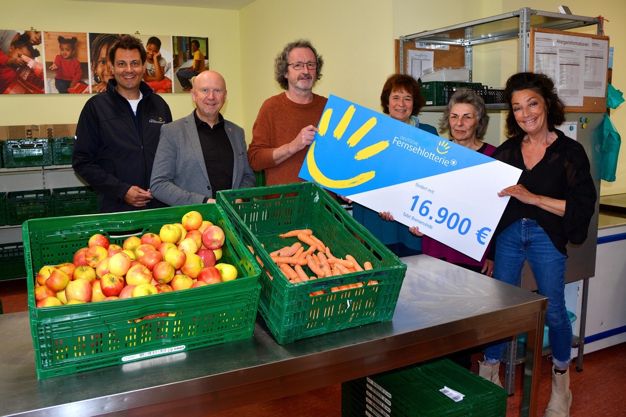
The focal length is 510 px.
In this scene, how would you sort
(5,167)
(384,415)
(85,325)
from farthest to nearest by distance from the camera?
(5,167)
(384,415)
(85,325)

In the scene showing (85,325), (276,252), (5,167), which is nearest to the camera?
(85,325)

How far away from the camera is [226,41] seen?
702 cm

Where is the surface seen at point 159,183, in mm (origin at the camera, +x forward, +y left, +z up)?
(2408, 718, 119)

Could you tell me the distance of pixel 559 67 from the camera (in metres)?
2.86

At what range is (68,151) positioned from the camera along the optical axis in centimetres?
515

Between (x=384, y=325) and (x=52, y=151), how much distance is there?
4650 millimetres

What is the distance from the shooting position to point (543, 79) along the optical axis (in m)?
2.40

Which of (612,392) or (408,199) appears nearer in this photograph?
(408,199)

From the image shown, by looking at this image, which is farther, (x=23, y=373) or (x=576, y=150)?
(x=576, y=150)

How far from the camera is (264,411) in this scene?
274cm

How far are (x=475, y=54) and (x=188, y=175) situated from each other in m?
2.95

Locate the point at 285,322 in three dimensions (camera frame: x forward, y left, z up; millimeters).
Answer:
(1333, 72, -297)

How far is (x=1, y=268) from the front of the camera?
5000 millimetres

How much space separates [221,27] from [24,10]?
2335mm

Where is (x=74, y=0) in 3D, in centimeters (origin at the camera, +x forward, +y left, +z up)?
(611, 284, 248)

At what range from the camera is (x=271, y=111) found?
274cm

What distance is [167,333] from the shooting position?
1279mm

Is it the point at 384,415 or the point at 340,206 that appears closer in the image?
the point at 340,206

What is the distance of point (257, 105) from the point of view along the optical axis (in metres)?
6.67

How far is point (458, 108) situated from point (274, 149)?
0.98m

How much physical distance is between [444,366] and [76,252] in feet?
5.18

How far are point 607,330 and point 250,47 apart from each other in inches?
207
